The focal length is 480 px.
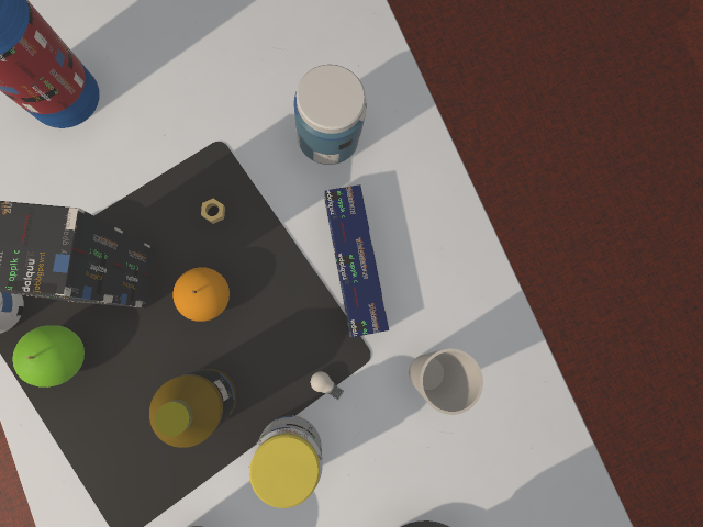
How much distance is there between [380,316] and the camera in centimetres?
56.6

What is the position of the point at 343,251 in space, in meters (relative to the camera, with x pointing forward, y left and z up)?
(0.573, 0.010, 0.014)

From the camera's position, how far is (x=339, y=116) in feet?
1.718

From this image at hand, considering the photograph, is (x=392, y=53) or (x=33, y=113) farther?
(x=392, y=53)

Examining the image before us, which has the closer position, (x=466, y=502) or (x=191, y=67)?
(x=466, y=502)

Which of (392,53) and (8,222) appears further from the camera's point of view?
(392,53)

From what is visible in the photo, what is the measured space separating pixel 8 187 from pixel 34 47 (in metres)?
0.196

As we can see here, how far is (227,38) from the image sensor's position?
64.3 centimetres

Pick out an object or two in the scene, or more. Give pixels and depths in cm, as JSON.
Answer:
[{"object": "jar", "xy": [286, 462], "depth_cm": 47.1}, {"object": "box", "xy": [70, 257], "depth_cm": 39.6}, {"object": "bottle", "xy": [191, 407], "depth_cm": 45.1}]

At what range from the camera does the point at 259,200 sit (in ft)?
2.010

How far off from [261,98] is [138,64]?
16.4 cm

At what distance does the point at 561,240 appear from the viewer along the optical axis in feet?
4.669

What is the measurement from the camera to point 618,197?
1457 millimetres

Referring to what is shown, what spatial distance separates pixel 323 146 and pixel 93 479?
0.463 metres

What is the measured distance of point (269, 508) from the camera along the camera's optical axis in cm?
56.3

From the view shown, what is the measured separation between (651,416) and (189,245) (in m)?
1.380

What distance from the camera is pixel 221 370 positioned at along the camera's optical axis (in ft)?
1.900

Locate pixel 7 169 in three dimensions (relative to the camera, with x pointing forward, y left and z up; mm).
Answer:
(596, 425, 116)
